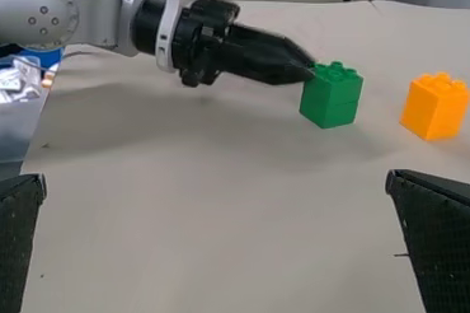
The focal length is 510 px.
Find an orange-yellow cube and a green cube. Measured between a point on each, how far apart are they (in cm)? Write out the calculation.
Orange-yellow cube: at (438, 98), depth ~ 35.8 cm
Green cube: at (332, 94), depth ~ 36.7 cm
Offset across the image ~ 7.5 cm
Depth offset = 36.7 - 35.8 = 0.9 cm
Distance = sqrt(offset across the image**2 + depth offset**2) = sqrt(7.5**2 + 0.9**2) = 7.6 cm
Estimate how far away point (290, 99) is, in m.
0.422
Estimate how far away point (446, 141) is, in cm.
37.4
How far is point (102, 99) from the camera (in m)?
0.407
